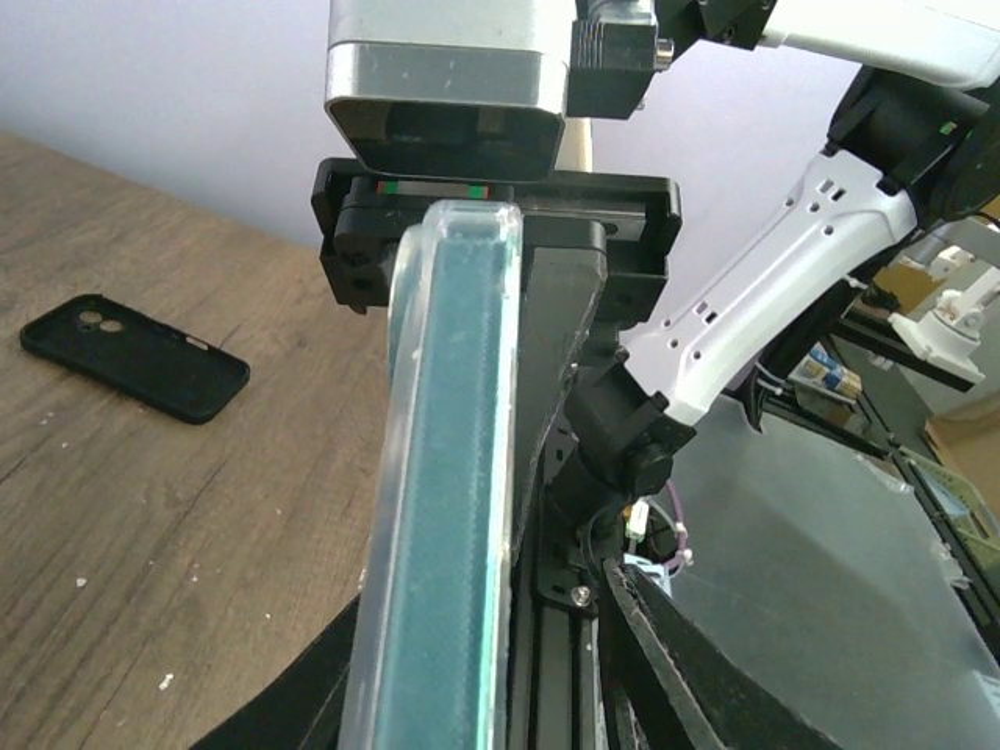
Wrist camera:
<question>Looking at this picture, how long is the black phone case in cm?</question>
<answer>15.6</answer>
